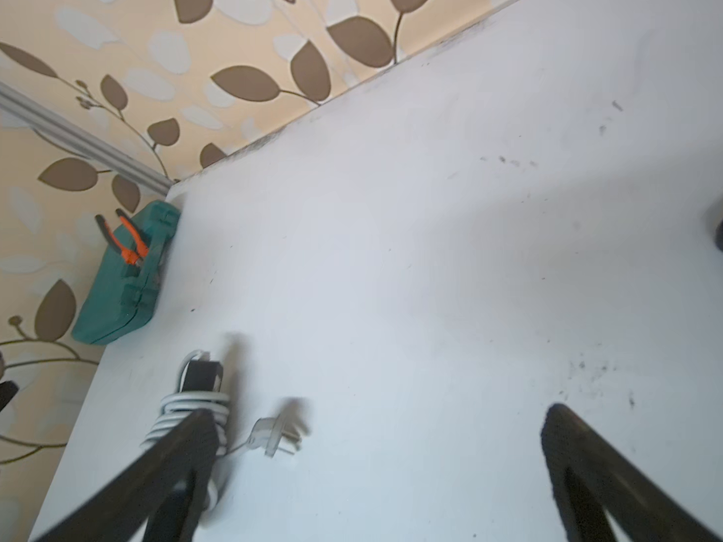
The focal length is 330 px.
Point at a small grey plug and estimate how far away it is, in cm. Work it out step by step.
Pixel: (268, 434)
Opposite edges: (248, 439), (295, 433)
Apparent span = √((295 − 248)² + (439 − 433)²) = 47 px
Physical span ≈ 4.6 cm
Distance from the camera = focal length × physical span ÷ apparent span = 330 × 4.6 ÷ 47 = 32.3 cm
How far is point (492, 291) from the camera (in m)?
0.275
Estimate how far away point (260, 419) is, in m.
0.330
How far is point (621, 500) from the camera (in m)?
0.068
